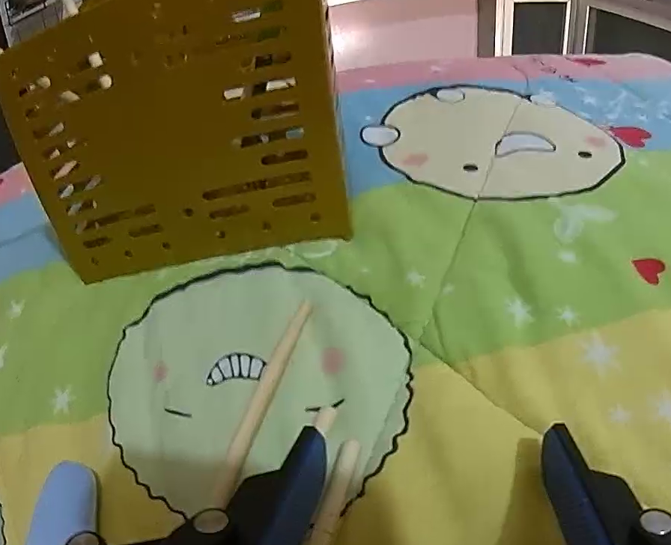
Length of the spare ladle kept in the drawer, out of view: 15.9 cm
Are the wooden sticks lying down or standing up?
The wooden sticks are lying down on the patterned fabric.
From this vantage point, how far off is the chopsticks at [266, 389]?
15.0 centimetres
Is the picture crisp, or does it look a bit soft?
The picture looks a bit soft and grainy, though the main things are still easy to make out.
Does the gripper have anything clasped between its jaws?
Nothing clearly clasped
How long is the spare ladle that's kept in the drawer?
The spare ladle is 15.9 cm long.
